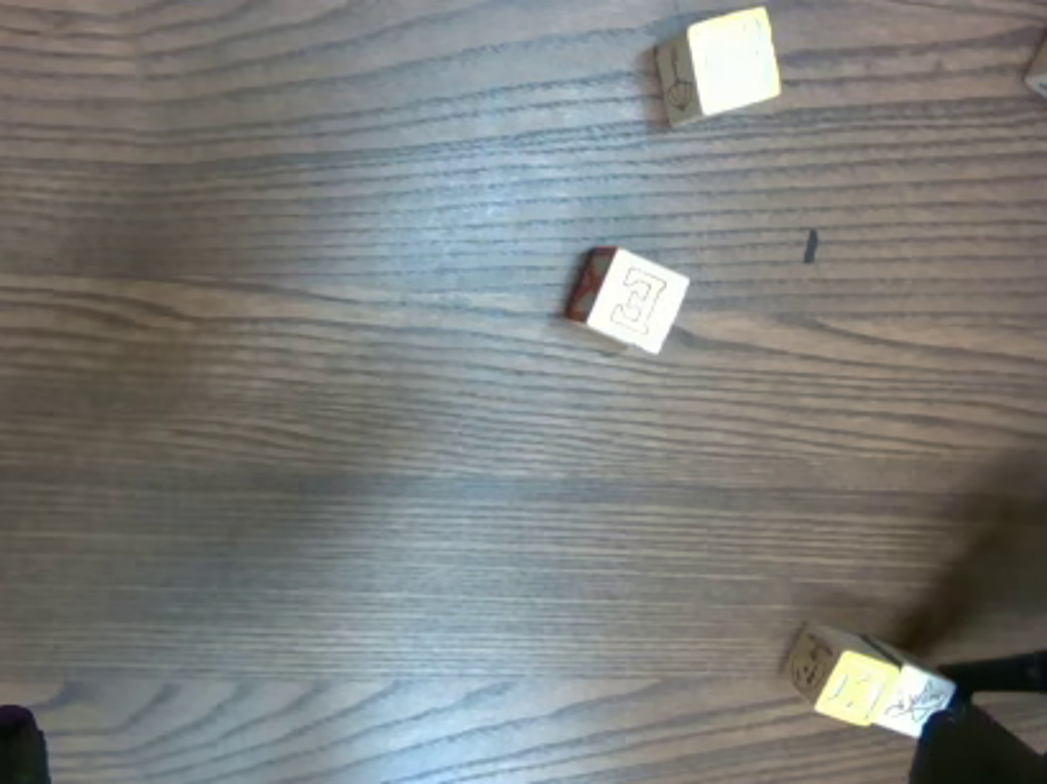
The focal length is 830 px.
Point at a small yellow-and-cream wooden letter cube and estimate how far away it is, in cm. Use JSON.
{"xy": [721, 67], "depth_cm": 28.5}
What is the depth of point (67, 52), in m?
0.28
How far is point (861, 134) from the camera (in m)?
0.33
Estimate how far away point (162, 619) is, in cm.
33.5
